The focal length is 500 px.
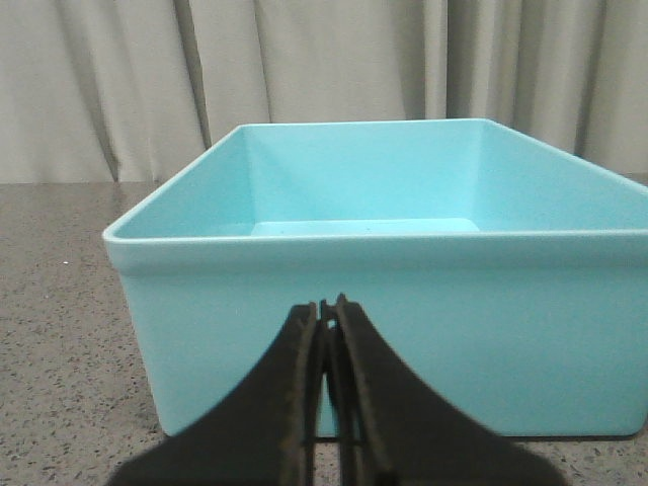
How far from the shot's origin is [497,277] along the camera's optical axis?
7.44 inches

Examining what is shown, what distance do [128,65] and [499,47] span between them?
48.3 centimetres

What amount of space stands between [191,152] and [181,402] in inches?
20.11

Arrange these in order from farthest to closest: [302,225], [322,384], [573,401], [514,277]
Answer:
[302,225]
[573,401]
[514,277]
[322,384]

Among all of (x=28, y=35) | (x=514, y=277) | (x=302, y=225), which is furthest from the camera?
(x=28, y=35)

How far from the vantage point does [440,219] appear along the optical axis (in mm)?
502

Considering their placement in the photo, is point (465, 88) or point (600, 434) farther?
point (465, 88)

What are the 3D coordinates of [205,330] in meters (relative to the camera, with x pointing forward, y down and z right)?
(0.203, 0.045, -0.049)

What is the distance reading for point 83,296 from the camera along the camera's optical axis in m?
0.371

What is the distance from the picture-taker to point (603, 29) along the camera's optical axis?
0.653 m

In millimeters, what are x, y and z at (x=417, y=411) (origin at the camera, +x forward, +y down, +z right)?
(71, 27, 13)

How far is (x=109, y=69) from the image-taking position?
65.4 cm

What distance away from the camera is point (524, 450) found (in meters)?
0.062

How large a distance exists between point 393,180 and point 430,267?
0.311 m

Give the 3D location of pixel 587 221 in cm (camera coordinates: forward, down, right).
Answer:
(27.6, 0.0, 14.5)

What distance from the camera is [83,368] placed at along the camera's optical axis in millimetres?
285

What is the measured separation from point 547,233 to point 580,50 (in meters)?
0.567

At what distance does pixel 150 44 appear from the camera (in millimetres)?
630

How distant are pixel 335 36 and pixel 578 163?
1.381ft

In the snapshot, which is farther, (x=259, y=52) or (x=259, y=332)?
(x=259, y=52)

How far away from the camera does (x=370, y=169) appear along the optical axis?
1.607 feet

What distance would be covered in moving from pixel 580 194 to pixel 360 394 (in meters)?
0.254
